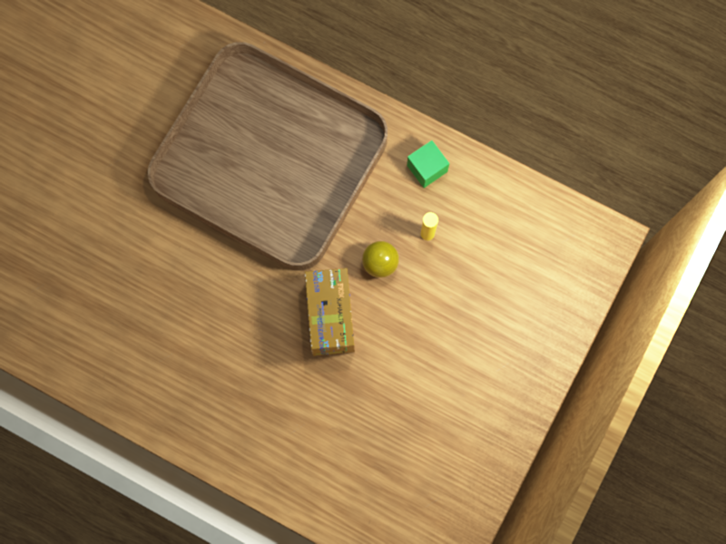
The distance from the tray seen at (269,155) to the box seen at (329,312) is 1.0 ft.
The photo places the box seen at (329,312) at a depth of 5.7 ft.
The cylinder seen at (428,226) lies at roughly 5.7 ft from the camera.
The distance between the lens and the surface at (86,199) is 6.0 ft.
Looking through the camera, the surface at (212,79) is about 6.1 ft away.
